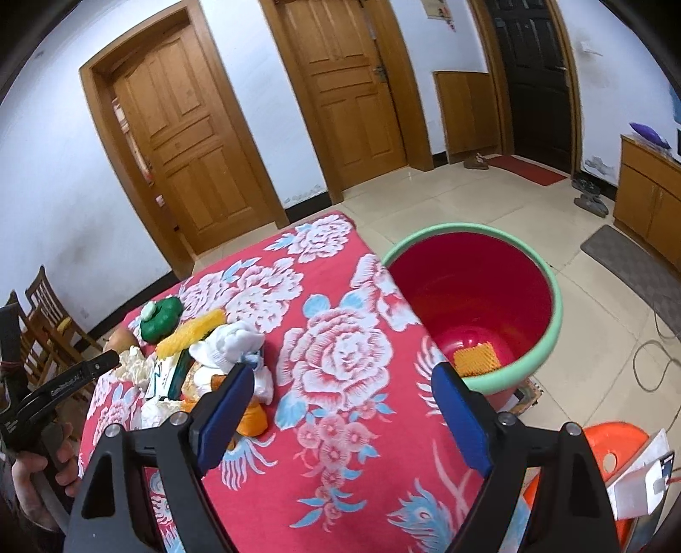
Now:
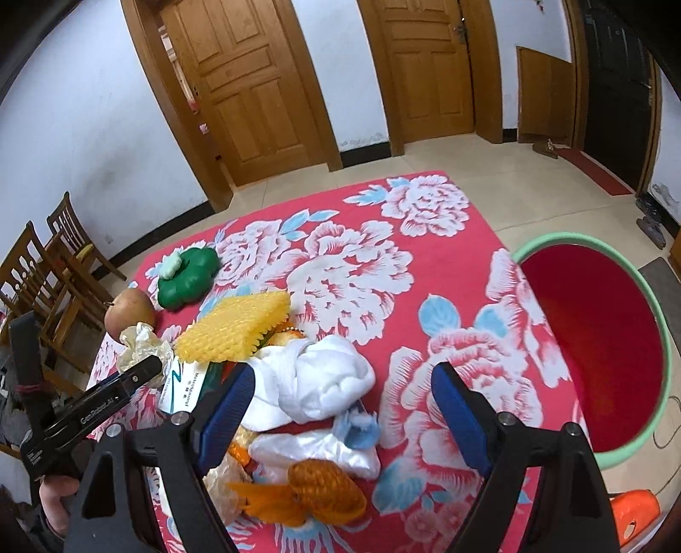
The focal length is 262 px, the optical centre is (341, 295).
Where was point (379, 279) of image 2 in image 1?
[281, 293]
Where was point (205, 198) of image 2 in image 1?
[169, 268]
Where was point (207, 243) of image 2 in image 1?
[173, 295]
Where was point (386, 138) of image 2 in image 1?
[325, 189]
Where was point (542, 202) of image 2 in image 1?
[474, 213]
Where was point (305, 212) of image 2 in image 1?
[239, 262]
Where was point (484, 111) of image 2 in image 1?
[413, 143]
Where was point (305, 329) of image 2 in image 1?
hidden
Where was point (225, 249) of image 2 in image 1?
[186, 297]
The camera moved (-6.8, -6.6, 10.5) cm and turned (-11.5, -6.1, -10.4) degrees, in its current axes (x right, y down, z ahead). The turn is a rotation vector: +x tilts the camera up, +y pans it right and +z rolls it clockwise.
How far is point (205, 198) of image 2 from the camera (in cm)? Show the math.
In image 1: (169, 268)
Lens distortion: too large to triangulate
Estimated depth ≈ 162.5 cm
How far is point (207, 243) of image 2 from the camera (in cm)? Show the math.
In image 1: (173, 295)
Lens distortion: too large to triangulate
Estimated depth ≈ 35.1 cm
